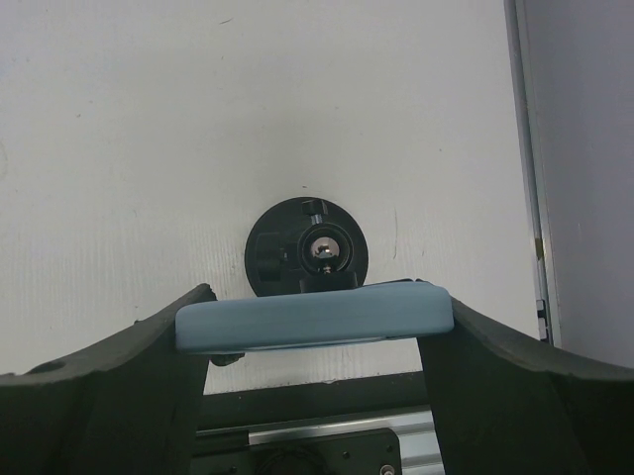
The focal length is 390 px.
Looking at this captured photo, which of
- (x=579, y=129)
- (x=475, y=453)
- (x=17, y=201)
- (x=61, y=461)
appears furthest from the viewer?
(x=579, y=129)

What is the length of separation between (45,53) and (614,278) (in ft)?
1.813

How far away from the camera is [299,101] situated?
35.9 centimetres

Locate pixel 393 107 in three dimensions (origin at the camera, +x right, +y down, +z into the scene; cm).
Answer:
(7.2, -12.9, 36.8)

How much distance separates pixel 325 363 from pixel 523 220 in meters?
0.236

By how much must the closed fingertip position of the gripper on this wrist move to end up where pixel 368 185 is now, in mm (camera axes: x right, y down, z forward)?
(48, -71, 213)

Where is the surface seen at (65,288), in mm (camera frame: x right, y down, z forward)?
(-219, 40, 332)

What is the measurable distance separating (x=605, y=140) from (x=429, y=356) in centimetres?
34.1

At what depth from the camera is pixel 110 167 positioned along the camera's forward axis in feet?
1.116

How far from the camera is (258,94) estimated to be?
1.167 ft

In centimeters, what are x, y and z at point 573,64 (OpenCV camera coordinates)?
(24.7, -17.3, 37.0)

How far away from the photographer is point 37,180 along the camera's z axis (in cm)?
33.3

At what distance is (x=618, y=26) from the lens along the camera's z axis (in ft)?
1.067

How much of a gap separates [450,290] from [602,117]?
0.681ft

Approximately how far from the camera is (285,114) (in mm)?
357

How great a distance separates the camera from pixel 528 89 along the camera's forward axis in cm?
39.9

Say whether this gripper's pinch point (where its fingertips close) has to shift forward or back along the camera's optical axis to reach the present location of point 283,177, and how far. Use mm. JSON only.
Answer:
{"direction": "forward", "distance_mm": 205}

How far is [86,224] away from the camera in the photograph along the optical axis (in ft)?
1.102

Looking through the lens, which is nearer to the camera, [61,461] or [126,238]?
[61,461]

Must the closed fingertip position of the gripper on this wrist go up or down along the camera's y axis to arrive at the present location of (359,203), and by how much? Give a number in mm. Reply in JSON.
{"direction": "up", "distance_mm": 54}

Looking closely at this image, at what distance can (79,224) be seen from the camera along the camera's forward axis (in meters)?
0.335

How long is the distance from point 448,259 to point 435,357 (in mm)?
266

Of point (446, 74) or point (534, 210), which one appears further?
point (534, 210)

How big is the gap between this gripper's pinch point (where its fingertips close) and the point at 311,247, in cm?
4.3

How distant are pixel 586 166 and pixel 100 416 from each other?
0.434m

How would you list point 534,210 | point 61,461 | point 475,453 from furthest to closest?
1. point 534,210
2. point 475,453
3. point 61,461

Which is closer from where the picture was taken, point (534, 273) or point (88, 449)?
point (88, 449)
